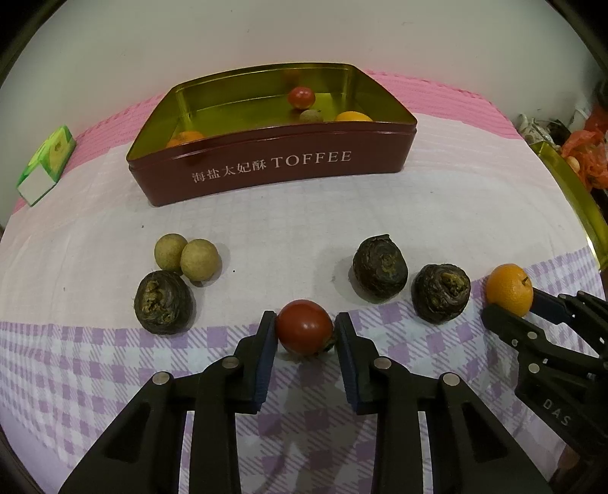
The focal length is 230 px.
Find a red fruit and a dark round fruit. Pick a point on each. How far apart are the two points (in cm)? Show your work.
Red fruit: pixel (304, 328), depth ≈ 10.3 cm
Dark round fruit: pixel (163, 299), depth ≈ 10.9 cm
Offset across the image ≈ 7.7 cm
Depth offset = 10.9 − 10.3 = 0.6 cm
Total distance = √(offset across the image² + depth offset²) = √(7.7² + 0.6²) = 7.7 cm
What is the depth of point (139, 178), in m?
0.14
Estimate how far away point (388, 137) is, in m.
0.15
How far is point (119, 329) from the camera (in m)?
0.12
